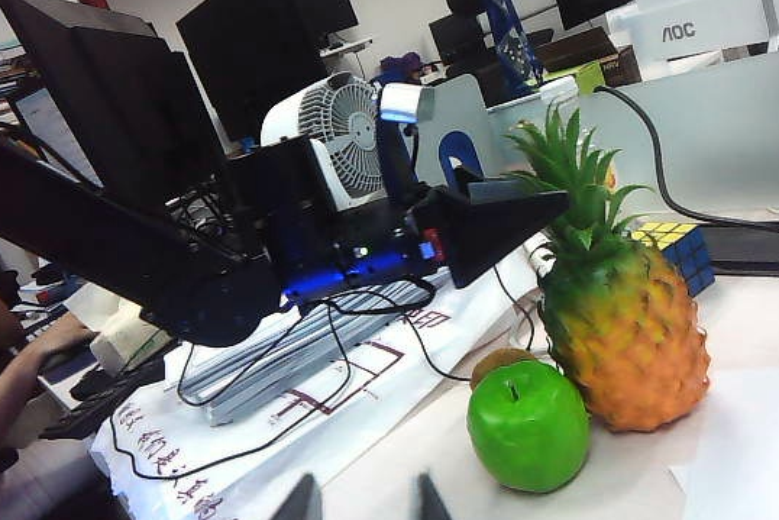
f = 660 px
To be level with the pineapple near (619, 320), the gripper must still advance 26.3 cm.
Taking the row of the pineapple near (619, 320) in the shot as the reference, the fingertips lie below it.
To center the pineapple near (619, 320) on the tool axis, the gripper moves 12.5 cm right and 18.7 cm down.
